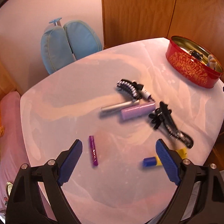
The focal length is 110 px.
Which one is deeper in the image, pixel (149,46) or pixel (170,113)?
Pixel (149,46).
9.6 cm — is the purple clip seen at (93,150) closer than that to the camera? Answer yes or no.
No.
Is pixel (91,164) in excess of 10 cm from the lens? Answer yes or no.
Yes.
